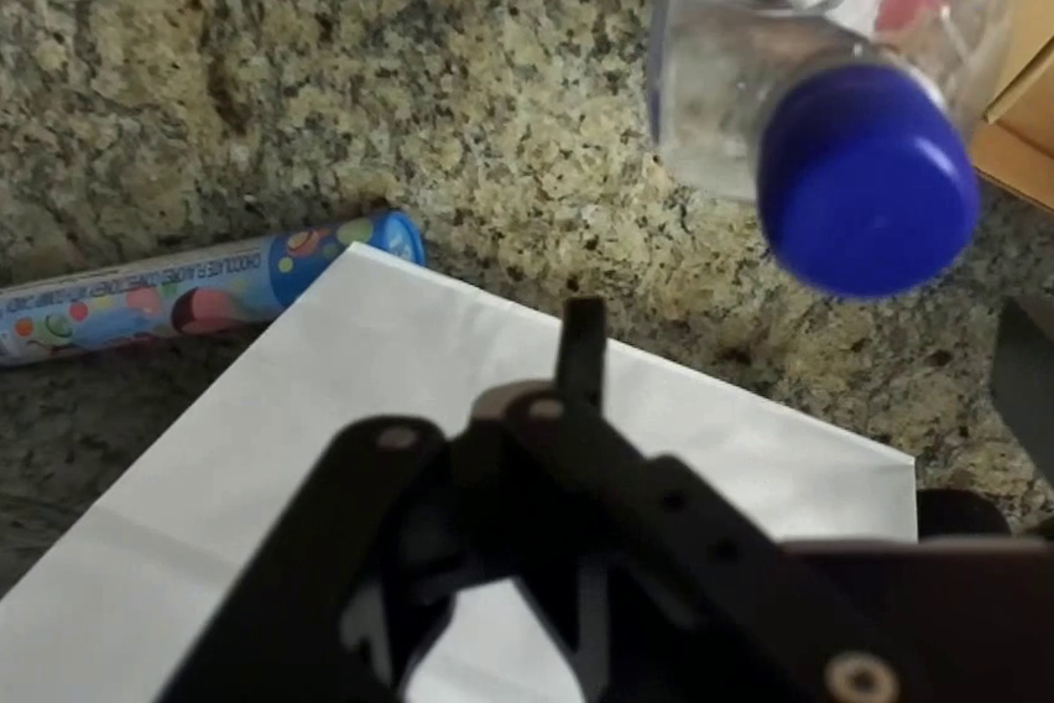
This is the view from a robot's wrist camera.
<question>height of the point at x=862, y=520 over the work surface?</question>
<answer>110 mm</answer>
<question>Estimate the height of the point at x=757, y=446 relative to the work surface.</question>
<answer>88 mm</answer>
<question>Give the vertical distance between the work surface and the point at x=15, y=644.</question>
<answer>208 mm</answer>
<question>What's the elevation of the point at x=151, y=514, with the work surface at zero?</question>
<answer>168 mm</answer>
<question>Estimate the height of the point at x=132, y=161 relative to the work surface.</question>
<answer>0 mm</answer>
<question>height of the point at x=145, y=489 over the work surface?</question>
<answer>162 mm</answer>
